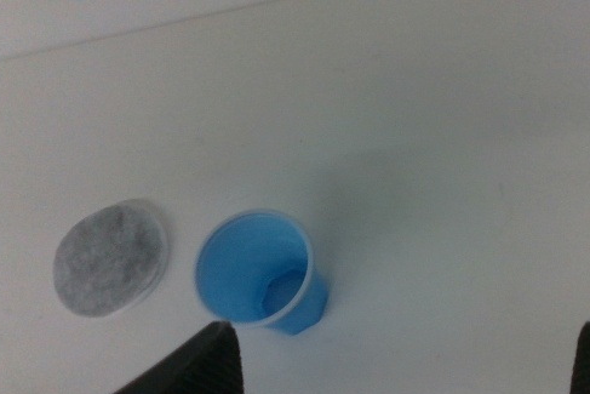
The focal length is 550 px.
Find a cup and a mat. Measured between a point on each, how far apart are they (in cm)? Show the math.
Cup: pixel (262, 273), depth ≈ 36.5 cm
Mat: pixel (110, 261), depth ≈ 41.4 cm
Gap across the image ≈ 12.3 cm
Depth gap = 41.4 - 36.5 = 4.9 cm
Total distance = √(gap across the image² + depth gap²) = √(12.3² + 4.9²) = 13.2 cm
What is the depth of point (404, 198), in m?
0.397
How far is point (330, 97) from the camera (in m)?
0.450
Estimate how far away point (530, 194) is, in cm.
38.1
